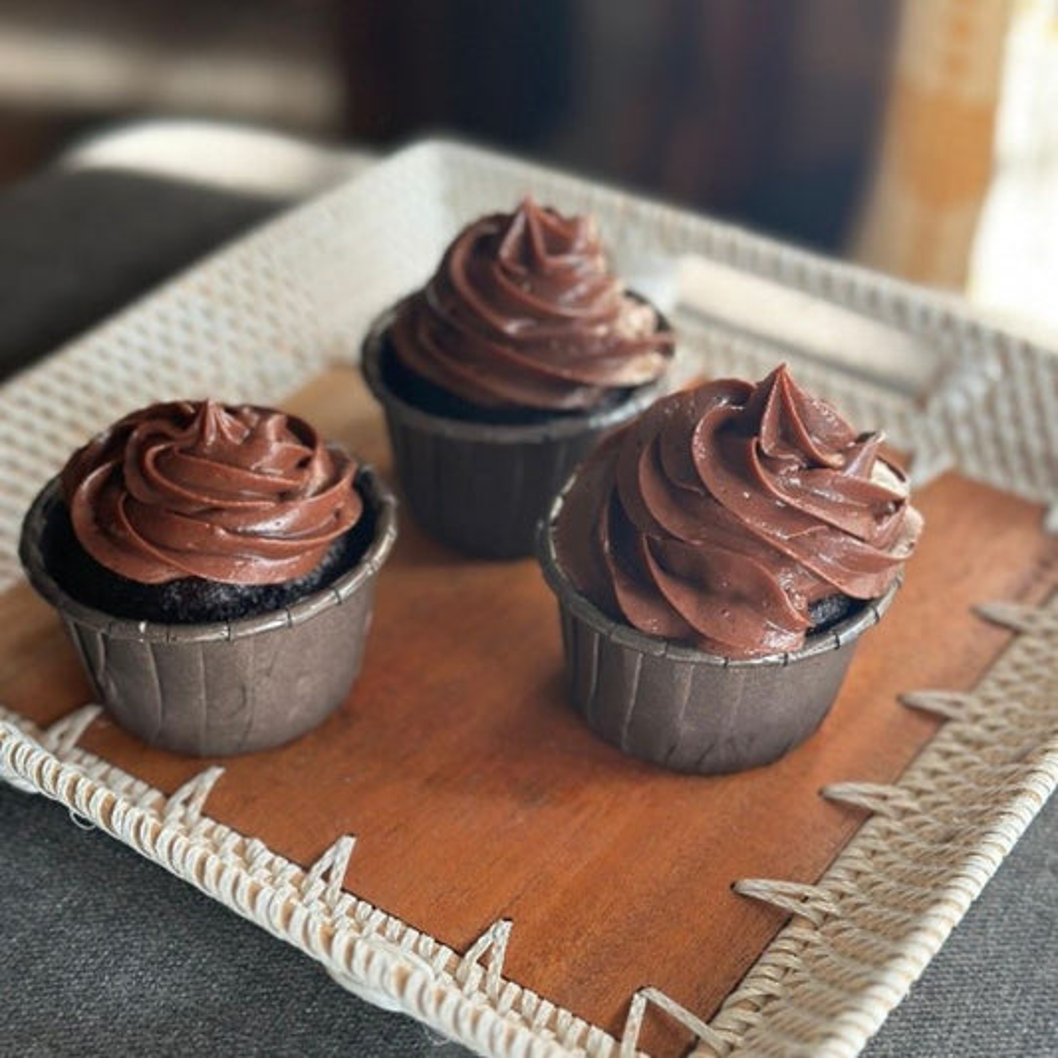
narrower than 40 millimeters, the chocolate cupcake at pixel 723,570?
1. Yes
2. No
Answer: 2
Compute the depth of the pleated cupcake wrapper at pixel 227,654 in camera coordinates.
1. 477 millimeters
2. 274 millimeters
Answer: 1
